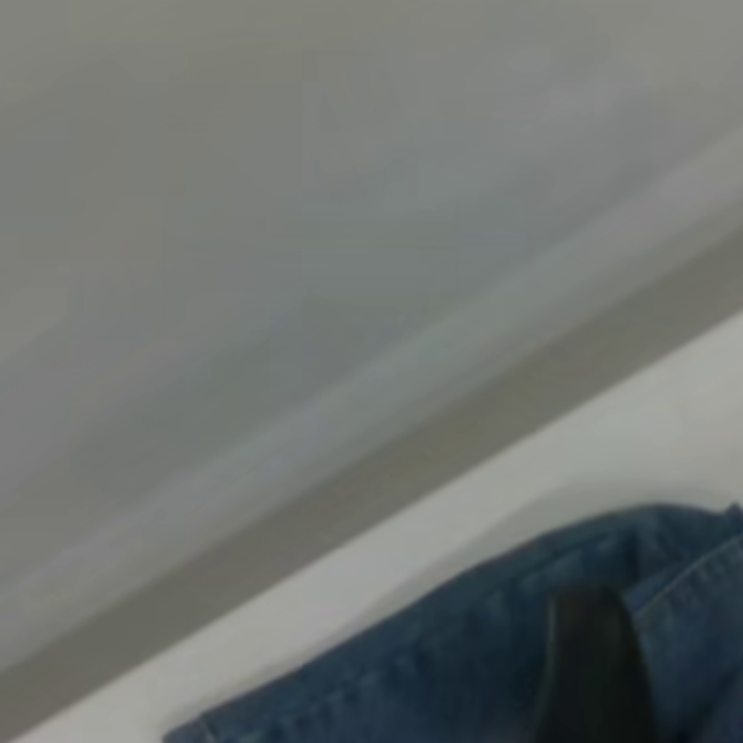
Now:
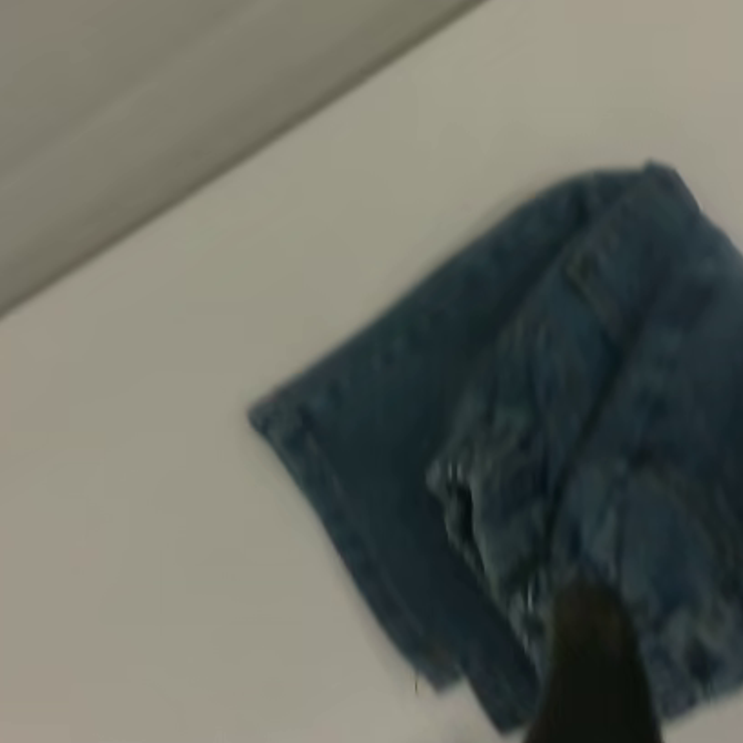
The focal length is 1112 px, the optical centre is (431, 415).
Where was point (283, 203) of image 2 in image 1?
[627, 455]
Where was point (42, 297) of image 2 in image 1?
[317, 551]
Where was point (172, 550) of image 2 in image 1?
out of view
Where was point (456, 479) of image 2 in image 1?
out of view
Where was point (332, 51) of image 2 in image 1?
[684, 245]
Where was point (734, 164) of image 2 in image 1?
out of view
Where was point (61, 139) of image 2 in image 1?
[365, 364]
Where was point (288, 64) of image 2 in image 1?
[633, 263]
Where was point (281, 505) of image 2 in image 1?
out of view
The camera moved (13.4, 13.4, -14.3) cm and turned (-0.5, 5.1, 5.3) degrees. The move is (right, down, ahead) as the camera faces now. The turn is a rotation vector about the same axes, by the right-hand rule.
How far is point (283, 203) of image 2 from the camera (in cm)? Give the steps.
In image 1: (627, 455)
Lens distortion: small
Corrected for the turn = (627, 455) rotated by (0.5, -5.1, -5.3) degrees = (529, 431)
Disparity in x = 529 − 283 = 246 px
Pixels from centre = 529 − 431 = 98 px
Depth = (focal length × move right − pixels from centre × move ahead) / disparity = (1112 × 13.4 − 98 × (-14.3)) / 246 = (14900.8 − (-1401.4)) / 246 = 16302.2 / 246 = 66.3 cm
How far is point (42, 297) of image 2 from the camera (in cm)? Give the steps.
In image 1: (317, 551)
Lens distortion: small
Corrected for the turn = (317, 551) rotated by (0.5, -5.1, -5.3) degrees = (229, 558)
Disparity in y = 558 − 297 = 261 px
Pixels from centre = 558 − 415 = 143 px
Depth = (focal length × move down − pixels from centre × move ahead) / disparity = (1112 × 13.4 − 143 × (-14.3)) / 261 = (14900.8 − (-2044.9)) / 261 = 16945.7 / 261 = 64.9 cm
